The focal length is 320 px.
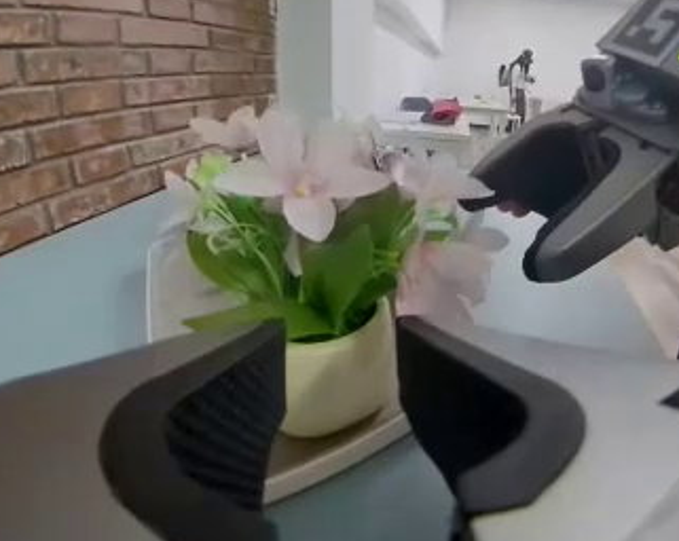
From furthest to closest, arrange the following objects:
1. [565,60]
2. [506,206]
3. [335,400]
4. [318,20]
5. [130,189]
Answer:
[565,60] → [318,20] → [130,189] → [506,206] → [335,400]

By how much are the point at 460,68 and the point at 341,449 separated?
4.952 metres

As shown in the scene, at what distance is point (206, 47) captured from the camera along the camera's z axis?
536 mm

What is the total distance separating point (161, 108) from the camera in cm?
50.4

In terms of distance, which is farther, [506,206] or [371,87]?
[371,87]

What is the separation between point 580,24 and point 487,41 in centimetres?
143.4

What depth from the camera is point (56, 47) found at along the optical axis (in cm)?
28.2

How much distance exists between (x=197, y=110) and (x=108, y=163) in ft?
0.783

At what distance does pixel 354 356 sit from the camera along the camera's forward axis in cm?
17.5

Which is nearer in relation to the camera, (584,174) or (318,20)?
(584,174)

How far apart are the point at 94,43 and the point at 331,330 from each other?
0.555m

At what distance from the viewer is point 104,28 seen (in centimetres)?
33.2

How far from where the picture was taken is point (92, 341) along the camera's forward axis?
0.848ft

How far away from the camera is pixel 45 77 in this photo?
0.290 meters

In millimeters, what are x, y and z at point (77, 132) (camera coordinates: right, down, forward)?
(-413, -188, 373)

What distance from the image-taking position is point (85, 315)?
281 mm

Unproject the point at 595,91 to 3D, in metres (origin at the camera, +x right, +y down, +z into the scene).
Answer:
(0.170, -0.102, 0.154)

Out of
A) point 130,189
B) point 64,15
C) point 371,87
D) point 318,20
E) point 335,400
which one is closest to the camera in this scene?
point 335,400

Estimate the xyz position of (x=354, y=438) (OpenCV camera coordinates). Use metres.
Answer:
(0.010, 0.106, 0.204)

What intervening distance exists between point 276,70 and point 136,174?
532 millimetres

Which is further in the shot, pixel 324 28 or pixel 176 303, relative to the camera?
pixel 324 28

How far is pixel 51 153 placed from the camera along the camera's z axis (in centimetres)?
34.9
